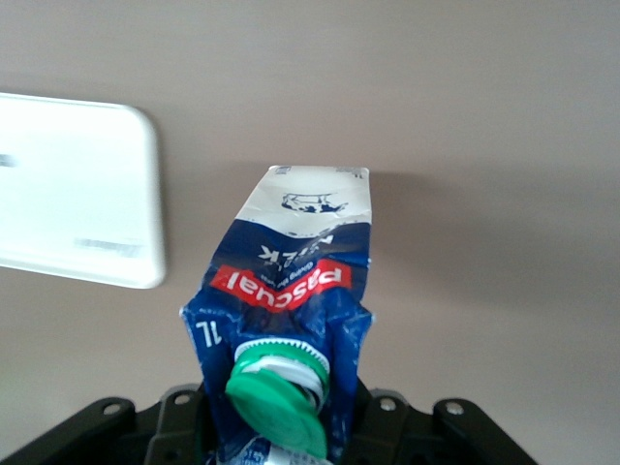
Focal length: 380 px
What's the depth to the carton at <292, 292> (inches)? Return JSON.
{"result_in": 5.0}
Which of these is closer to the viewer: the surface at <92, 388> or the surface at <140, 237>? Return JSON.
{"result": "surface at <140, 237>"}
Estimate, in the real 3D scene, the distance from the green cap at <275, 398> to the surface at <531, 427>. Use inches. Return JSON.
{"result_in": 19.2}
Along the viewing direction, how far away is the green cap at <275, 398> (inches)? Return JSON.
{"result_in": 4.0}
